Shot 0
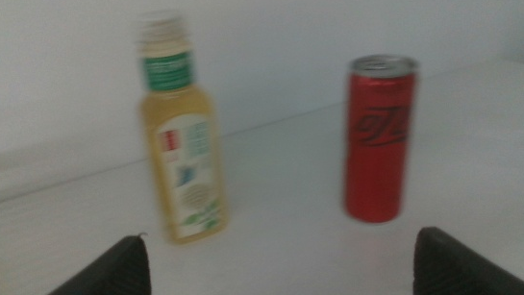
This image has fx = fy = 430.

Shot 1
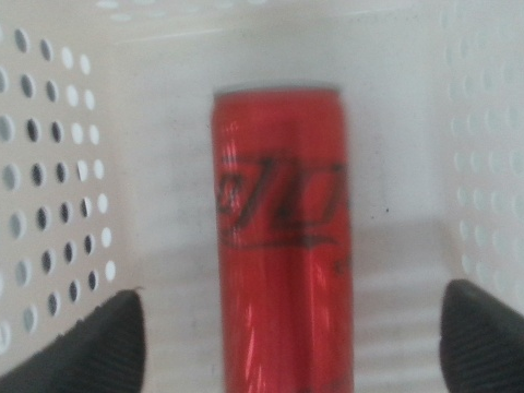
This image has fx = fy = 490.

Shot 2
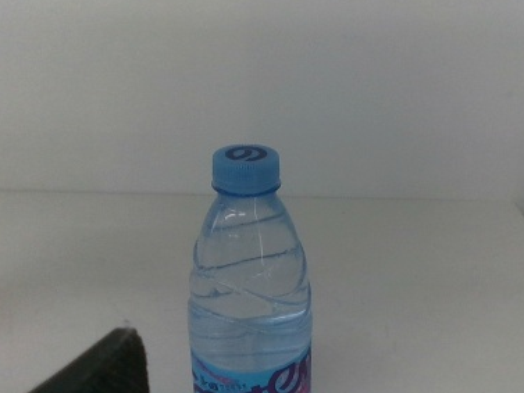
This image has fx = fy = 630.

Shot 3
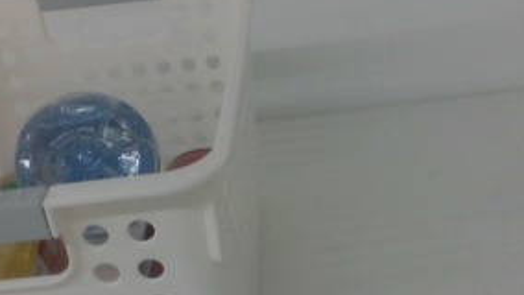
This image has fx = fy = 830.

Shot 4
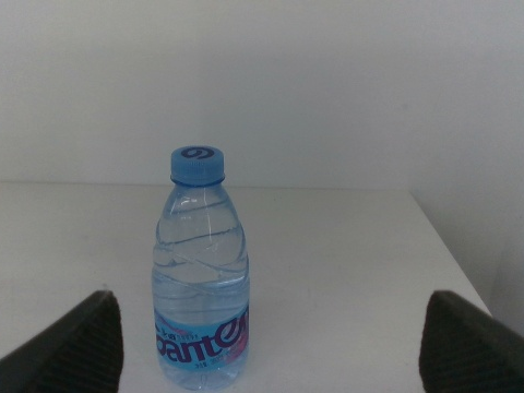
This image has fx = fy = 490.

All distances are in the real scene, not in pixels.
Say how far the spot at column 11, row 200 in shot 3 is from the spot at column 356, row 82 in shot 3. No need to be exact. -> roughly 42 cm
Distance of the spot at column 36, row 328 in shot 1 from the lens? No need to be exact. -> roughly 16 cm
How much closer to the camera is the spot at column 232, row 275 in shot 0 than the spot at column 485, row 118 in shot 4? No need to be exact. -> 26 cm
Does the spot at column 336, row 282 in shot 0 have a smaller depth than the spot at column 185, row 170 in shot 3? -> no
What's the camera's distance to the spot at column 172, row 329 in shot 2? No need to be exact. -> roughly 45 cm
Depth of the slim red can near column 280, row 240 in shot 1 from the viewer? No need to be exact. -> roughly 18 cm
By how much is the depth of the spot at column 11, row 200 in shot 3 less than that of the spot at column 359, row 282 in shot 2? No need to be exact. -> 27 cm
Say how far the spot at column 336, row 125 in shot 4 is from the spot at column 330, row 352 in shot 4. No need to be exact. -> roughly 32 cm
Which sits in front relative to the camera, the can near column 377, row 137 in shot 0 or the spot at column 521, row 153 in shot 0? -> the can near column 377, row 137 in shot 0
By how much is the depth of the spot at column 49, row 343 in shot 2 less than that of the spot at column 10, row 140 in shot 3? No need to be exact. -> 8 cm
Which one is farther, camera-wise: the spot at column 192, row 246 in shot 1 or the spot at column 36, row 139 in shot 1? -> the spot at column 192, row 246 in shot 1
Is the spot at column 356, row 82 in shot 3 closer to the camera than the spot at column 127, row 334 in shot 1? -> no
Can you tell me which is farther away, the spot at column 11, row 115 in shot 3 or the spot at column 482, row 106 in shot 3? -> the spot at column 482, row 106 in shot 3
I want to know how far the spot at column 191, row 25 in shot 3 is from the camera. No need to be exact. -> roughly 48 cm
